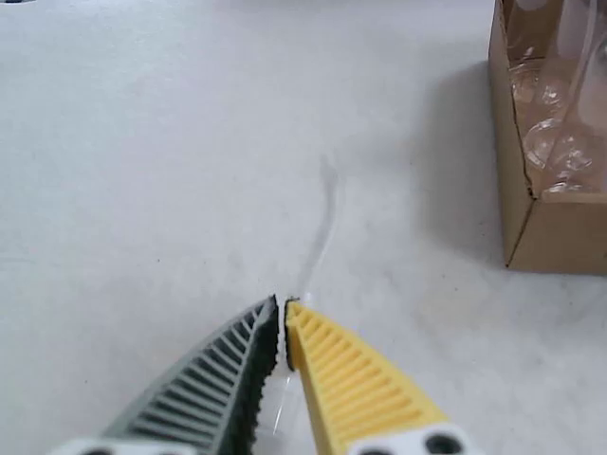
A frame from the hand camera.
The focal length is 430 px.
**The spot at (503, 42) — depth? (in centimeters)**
22.6 cm from the camera.

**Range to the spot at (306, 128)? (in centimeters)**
I'd say 27.7 cm.

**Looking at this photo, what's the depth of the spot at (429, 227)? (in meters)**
Roughly 0.218 m.

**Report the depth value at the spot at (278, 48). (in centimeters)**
33.4 cm.

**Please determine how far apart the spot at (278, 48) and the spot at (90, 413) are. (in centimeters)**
Approximately 27.4 cm.

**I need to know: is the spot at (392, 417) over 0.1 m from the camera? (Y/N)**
N

